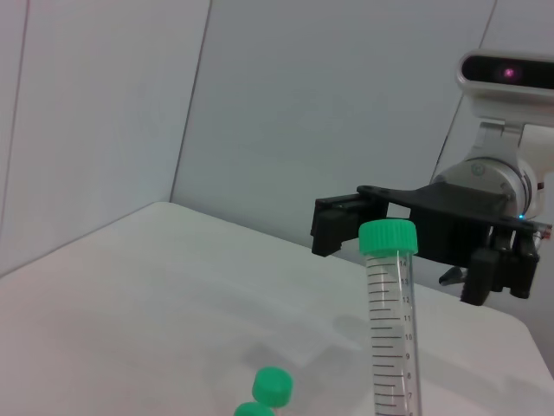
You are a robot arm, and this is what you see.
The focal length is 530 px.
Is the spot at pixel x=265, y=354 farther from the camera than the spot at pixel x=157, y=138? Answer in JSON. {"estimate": false}
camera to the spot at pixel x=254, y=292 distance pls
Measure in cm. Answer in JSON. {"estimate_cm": 62.4}
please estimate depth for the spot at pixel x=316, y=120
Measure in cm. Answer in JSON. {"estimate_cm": 78.5}
